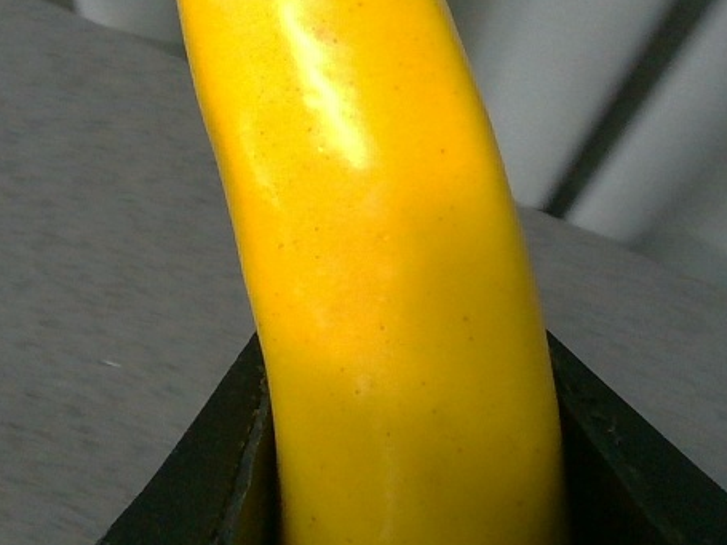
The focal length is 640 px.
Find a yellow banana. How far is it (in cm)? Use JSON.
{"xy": [339, 154], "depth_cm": 7.1}
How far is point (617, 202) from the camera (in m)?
0.374
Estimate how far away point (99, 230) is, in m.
0.354
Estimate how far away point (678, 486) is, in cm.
6.5
